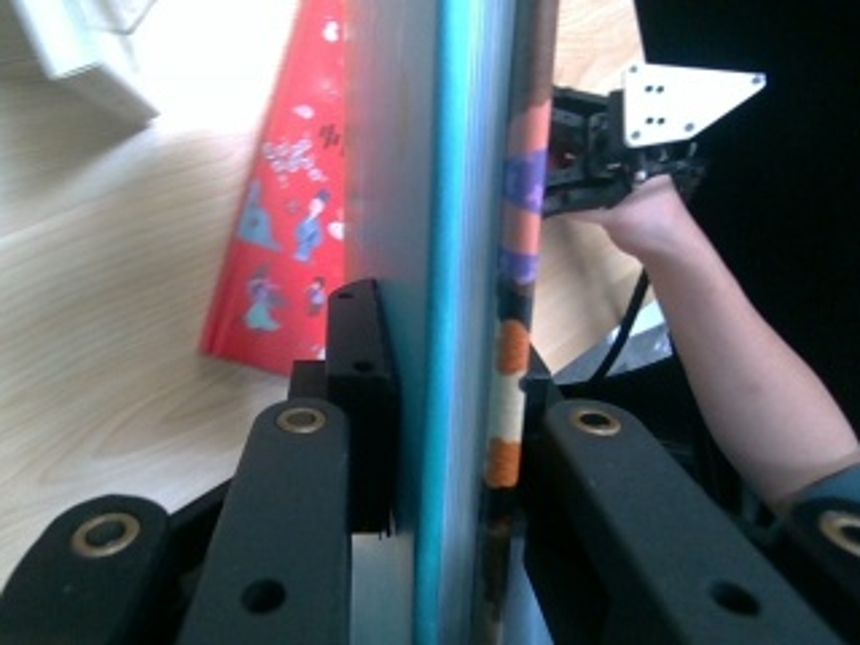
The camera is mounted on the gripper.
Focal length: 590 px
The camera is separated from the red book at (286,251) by 14.1 inches.
